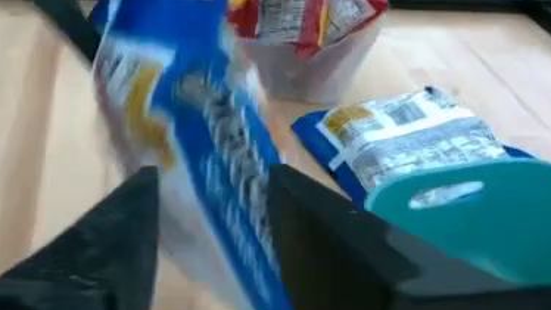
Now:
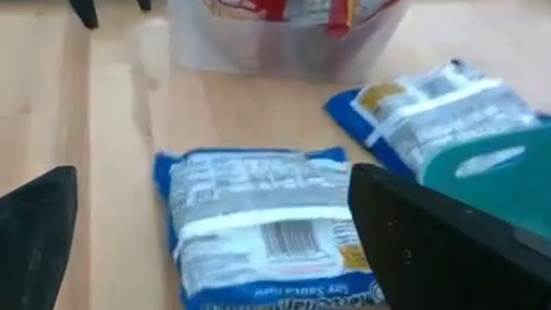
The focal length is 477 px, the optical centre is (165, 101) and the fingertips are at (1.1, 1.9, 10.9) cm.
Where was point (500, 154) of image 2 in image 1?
[460, 187]
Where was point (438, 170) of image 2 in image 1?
[389, 198]
